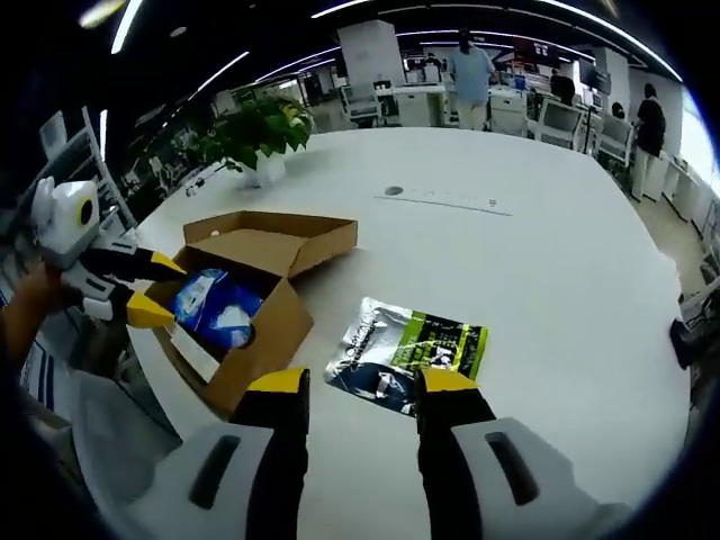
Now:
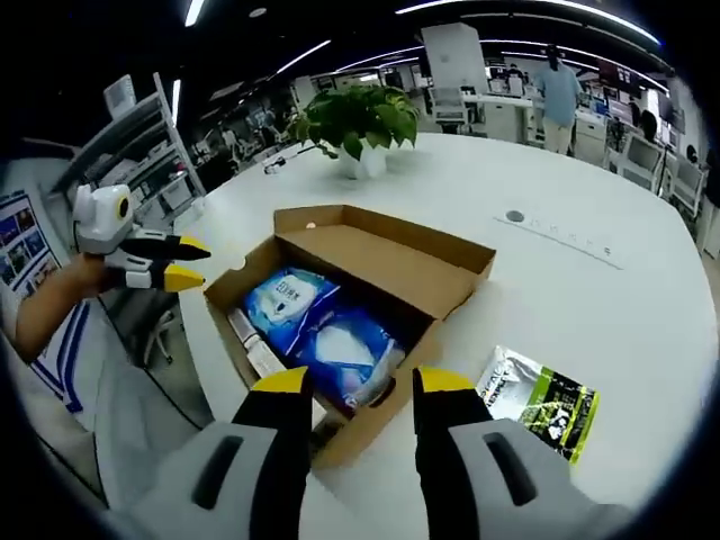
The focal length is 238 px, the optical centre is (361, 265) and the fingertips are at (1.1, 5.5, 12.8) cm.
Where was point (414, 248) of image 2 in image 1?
[294, 234]
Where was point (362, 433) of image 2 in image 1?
[233, 369]
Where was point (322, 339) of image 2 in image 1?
[221, 316]
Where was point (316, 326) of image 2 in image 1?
[219, 310]
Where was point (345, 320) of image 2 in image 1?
[236, 298]
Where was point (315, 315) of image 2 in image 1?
[212, 298]
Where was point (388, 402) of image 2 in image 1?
[255, 344]
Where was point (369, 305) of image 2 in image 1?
[251, 283]
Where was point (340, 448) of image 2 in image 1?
[218, 384]
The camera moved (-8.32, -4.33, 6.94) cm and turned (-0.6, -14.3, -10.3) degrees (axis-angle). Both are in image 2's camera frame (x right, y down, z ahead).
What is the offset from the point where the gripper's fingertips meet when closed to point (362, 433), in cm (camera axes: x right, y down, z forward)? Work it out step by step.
Match in image 1: (233, 369)
Lens distortion: too large to triangulate
Depth by eye ≈ 16.0 cm
Right of the camera ≈ 0.1 cm
Down from the camera ≈ 13.8 cm
Offset = (right, down, depth) − fingertips = (0.1, 13.8, 16.0) − (1.1, 5.5, 12.8) = (-1.0, 8.3, 3.2) cm
Between the fingers? no
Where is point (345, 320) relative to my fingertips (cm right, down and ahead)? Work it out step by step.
Match in image 1: (236, 298)
Lens distortion: too large to triangulate
Depth by eye ≈ 25.0 cm
Right of the camera = (x − centre x) × depth / focal length = (345 − 361) × 25.0 / 238 = -1.7 cm
Down from the camera = (y − centre y) × depth / focal length = (320 − 265) × 25.0 / 238 = 5.8 cm
Offset = (right, down, depth) − fingertips = (-1.7, 5.8, 25.0) − (1.1, 5.5, 12.8) = (-2.8, 0.3, 12.2) cm
Between the fingers? no
